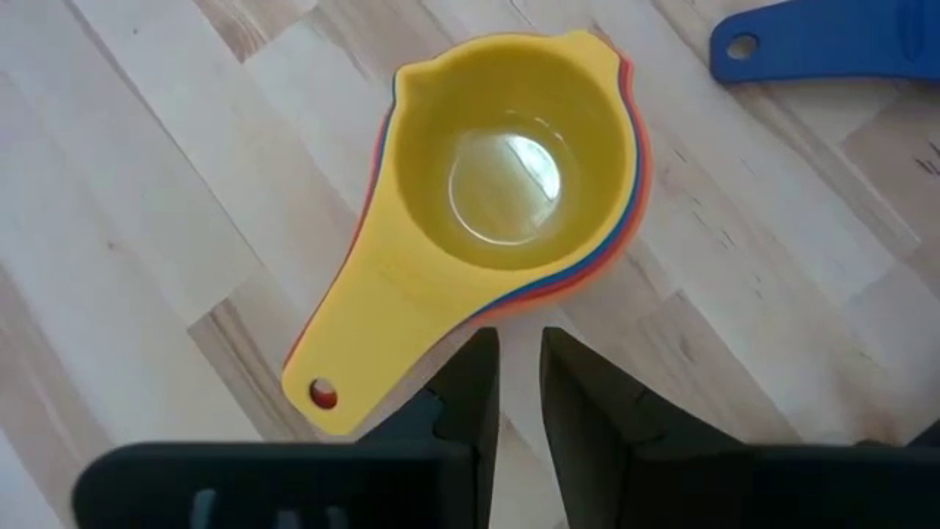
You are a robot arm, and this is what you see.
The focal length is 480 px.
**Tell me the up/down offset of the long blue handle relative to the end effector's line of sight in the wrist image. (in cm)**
7.5 up

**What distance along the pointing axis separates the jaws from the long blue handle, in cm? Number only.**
10.6

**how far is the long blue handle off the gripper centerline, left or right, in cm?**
12.4 right

